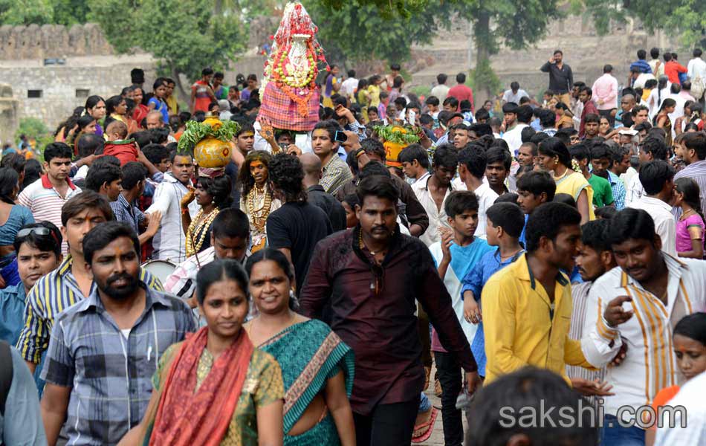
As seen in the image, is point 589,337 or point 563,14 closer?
point 589,337

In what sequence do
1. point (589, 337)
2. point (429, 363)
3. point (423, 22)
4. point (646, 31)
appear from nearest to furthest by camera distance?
point (589, 337) < point (429, 363) < point (423, 22) < point (646, 31)

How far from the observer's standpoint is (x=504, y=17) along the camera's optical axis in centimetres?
3825

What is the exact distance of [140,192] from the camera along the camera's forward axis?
8.39 m

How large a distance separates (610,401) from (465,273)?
2.21 meters

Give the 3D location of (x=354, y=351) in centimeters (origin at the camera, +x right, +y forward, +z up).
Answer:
(1, 490, -60)

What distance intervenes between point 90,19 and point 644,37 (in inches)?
873

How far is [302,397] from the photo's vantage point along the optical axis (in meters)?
4.45

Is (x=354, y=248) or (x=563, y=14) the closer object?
(x=354, y=248)

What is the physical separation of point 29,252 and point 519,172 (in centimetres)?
552

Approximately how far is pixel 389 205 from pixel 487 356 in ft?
3.14

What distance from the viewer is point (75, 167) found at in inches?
418

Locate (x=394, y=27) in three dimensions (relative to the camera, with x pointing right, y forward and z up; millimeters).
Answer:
(1317, 32969, 6142)

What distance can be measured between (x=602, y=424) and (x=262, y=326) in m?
1.53

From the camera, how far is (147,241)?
816cm

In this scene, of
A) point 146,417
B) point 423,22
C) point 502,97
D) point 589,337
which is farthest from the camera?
point 423,22

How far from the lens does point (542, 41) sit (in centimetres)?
4834

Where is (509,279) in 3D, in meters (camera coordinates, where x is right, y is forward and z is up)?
(0.69, 4.63, -0.25)

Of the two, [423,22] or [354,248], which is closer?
[354,248]

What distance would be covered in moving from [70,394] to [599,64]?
39900 mm

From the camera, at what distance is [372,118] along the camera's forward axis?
17391 millimetres

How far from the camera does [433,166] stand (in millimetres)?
8297

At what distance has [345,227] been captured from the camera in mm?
7148
